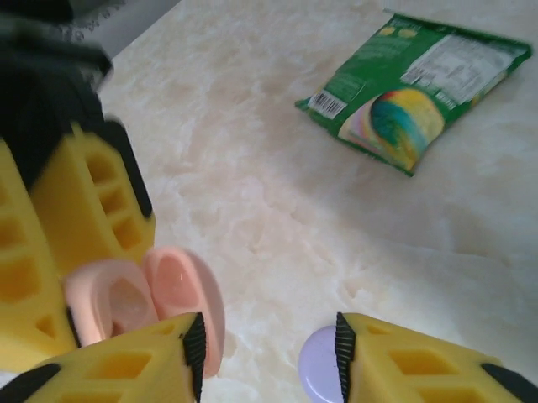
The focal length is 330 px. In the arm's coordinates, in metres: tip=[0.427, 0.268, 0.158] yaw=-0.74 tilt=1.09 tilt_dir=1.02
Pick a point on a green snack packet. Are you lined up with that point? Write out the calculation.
Green snack packet: pixel (412, 93)
Where the gripper would land, going straight down: (349, 385)
Gap right in the picture: about 0.085 m
Gap up in the picture: about 0.199 m
Picture right, in the arm's axes = (cos(yaw), sin(yaw)) = (cos(-0.74), sin(-0.74)) = (0.738, -0.674)
Picture up, in the arm's axes = (-sin(yaw), cos(yaw)) = (0.674, 0.738)
Move = gap right * picture right + gap up * picture up = 0.085 * (0.738, -0.674) + 0.199 * (0.674, 0.738) = (0.197, 0.090) m
Goal = tip + move = (0.427, 0.268) + (0.197, 0.090) = (0.624, 0.358) m
Distance to move = sqrt(0.197^2 + 0.090^2) = 0.217 m
Lined up (within 0.02 m)? 0.217 >= 0.02, so no
